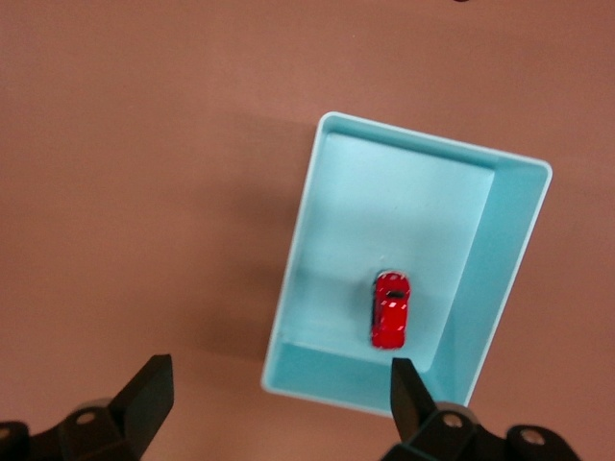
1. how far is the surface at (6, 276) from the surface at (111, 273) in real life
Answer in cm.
15
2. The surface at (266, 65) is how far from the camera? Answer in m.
0.45
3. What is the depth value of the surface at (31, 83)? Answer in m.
0.46
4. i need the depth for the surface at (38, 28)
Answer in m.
0.45
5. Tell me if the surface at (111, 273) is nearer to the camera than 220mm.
no
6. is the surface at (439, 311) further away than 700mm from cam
no
